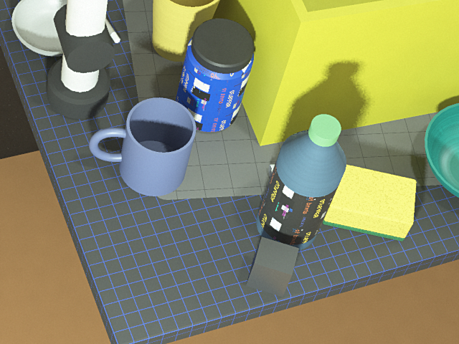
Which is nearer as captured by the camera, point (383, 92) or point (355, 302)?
point (383, 92)

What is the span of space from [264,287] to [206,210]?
11.3cm

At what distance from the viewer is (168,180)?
1363 mm

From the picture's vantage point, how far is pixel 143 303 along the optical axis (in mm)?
1309

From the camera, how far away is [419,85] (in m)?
1.448

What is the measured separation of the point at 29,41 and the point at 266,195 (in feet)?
1.134

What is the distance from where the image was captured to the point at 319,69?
134.9cm

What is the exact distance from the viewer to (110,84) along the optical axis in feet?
4.650

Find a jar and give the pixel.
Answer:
[216, 73]

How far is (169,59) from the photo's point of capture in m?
1.488

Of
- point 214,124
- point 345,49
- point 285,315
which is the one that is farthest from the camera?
point 285,315

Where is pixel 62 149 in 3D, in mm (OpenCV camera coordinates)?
(-185, -25, 1396)

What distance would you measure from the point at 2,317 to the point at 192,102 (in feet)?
3.211

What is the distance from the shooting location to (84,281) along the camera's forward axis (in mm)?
2312

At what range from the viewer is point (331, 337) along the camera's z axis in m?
2.335

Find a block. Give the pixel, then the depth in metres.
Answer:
[272, 266], 1.301 metres

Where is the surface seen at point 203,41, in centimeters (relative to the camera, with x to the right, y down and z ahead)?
(-2.8, -14.0, 135.3)

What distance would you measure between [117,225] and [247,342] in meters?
0.990

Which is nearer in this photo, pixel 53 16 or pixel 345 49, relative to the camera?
pixel 345 49
